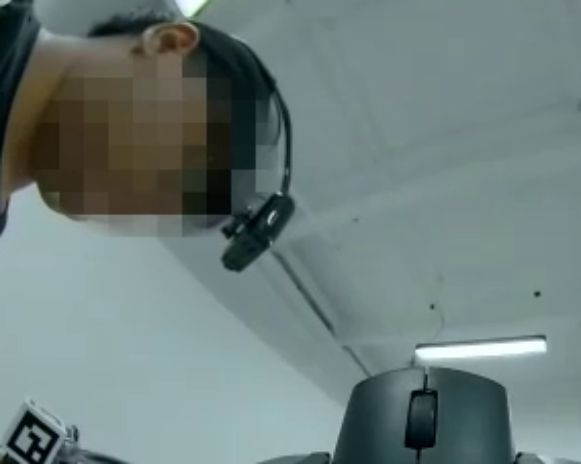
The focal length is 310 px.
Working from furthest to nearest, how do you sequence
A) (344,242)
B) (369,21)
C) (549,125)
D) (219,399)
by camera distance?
1. (344,242)
2. (219,399)
3. (369,21)
4. (549,125)

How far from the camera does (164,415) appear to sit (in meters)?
2.022

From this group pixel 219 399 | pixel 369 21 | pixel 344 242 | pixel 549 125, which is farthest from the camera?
pixel 344 242

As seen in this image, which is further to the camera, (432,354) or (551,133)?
(432,354)

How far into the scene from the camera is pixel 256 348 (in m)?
2.832

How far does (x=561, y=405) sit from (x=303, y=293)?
3.261m

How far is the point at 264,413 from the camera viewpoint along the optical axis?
2.596 metres

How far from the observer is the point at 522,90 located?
1562 mm

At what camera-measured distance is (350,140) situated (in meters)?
2.436

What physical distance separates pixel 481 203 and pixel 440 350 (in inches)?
52.75

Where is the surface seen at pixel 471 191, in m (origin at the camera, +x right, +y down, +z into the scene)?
(1.314, -0.365, 2.088)

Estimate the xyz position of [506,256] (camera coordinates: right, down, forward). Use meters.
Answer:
(1.770, 0.143, 2.168)

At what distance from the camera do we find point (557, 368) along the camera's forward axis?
2296mm

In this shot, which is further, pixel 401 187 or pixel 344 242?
pixel 344 242

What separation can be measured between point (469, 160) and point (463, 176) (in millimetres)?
154

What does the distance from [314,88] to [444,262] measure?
181.3 cm

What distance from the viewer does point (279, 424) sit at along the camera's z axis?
2.655 metres

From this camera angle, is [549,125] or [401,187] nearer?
[549,125]

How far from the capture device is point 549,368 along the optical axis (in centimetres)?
236.7

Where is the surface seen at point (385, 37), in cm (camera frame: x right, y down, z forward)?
(51.5, -130.3, 191.3)

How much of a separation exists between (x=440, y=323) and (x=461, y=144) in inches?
77.17

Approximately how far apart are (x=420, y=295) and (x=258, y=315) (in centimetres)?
161.2

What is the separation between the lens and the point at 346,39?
2.060m
